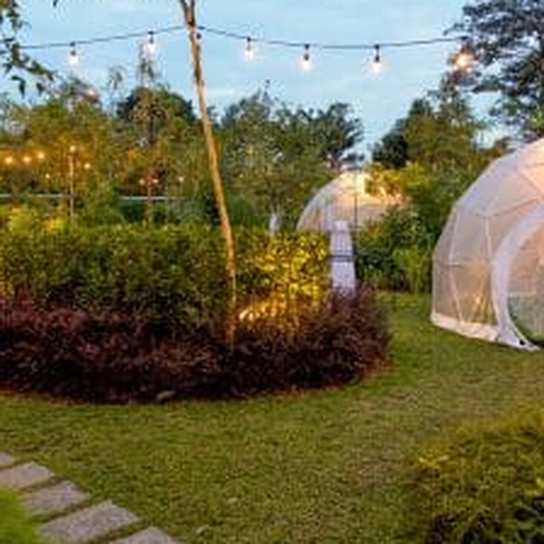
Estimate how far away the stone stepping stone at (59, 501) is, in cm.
396.1
